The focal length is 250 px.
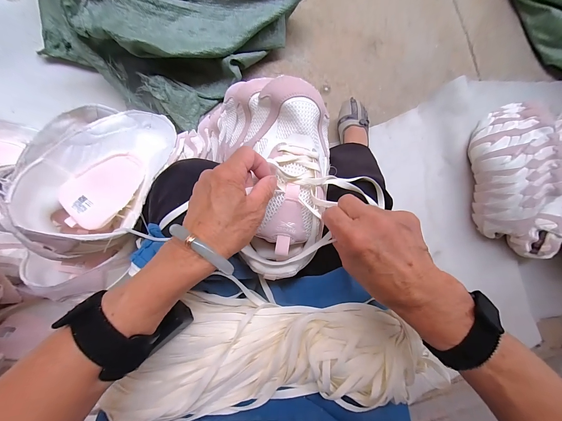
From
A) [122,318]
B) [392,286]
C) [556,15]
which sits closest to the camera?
[122,318]

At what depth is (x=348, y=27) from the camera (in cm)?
82.3

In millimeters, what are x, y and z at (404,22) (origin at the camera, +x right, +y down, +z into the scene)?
(423, -645, 849)

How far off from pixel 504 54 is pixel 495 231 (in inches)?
26.41

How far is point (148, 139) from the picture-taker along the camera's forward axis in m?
0.394

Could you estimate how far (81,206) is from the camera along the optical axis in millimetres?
357

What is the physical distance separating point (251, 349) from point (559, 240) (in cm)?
87.4

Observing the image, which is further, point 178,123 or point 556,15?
point 556,15

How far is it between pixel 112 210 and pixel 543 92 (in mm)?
1400

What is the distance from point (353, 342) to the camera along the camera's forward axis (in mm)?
273

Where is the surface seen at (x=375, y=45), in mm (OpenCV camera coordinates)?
(313, -548, 825)

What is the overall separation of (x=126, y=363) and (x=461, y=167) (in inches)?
36.94

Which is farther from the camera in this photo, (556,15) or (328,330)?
(556,15)

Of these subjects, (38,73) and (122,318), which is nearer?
(122,318)

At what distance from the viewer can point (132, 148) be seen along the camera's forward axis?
0.390m

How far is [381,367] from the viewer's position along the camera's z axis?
26.6 cm

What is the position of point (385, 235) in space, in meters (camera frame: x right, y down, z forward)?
(0.085, 0.021, 0.202)

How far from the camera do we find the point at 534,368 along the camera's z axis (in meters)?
0.185

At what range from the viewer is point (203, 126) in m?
0.546

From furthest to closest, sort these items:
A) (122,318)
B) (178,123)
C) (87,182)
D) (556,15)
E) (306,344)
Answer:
(556,15)
(178,123)
(87,182)
(306,344)
(122,318)

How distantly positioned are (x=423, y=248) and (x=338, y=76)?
74.9 centimetres

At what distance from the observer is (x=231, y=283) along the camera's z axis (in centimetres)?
29.0

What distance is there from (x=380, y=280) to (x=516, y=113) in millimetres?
877
